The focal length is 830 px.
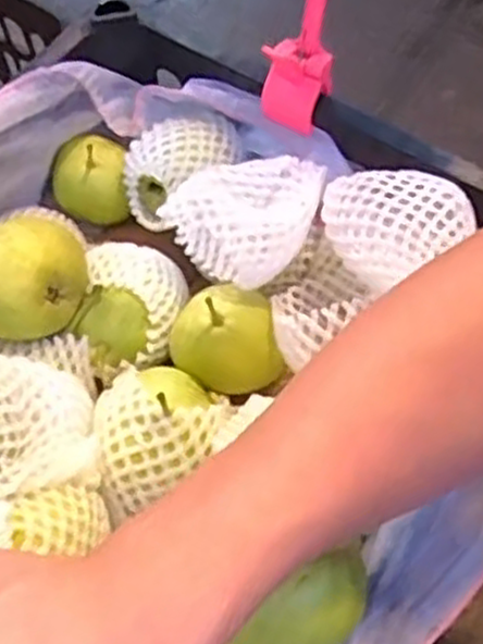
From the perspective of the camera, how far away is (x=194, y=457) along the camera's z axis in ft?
1.449

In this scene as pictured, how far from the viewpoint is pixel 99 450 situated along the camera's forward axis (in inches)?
17.91

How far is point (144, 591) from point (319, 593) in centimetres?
9.6

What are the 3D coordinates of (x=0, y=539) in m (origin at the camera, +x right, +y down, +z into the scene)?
(-0.108, 0.097, 0.396)

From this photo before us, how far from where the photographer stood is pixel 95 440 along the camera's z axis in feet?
1.494

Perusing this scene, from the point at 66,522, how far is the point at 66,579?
13.5 centimetres

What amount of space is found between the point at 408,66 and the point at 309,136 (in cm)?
46.3

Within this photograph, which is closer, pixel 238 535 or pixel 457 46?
pixel 238 535

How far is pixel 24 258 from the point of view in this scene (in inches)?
17.91

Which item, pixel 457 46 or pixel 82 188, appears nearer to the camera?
pixel 82 188

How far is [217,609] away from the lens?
27.8 cm

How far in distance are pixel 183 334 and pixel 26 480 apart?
4.48 inches

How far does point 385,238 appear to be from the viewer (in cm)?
43.8

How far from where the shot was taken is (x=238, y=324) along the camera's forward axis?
0.476 metres

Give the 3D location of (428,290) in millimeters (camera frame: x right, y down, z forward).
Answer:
(71, -12, 310)

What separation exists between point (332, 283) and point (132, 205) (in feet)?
0.470

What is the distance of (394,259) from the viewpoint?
432 millimetres

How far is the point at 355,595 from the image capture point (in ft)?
1.169

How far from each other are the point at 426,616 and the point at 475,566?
3.4 cm

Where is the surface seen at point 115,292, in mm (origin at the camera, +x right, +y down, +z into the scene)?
(-73, -19, 495)

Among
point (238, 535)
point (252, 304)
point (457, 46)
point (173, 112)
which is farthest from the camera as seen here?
point (457, 46)

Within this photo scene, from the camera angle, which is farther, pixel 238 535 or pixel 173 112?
pixel 173 112

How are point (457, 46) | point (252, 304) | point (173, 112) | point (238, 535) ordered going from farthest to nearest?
point (457, 46) → point (173, 112) → point (252, 304) → point (238, 535)
